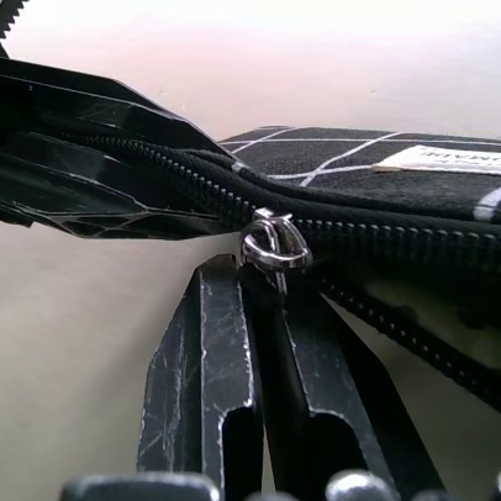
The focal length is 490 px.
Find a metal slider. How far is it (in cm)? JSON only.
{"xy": [274, 244], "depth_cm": 7.8}
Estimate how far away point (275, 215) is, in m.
0.080
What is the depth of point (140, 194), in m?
0.102
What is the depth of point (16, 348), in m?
0.188
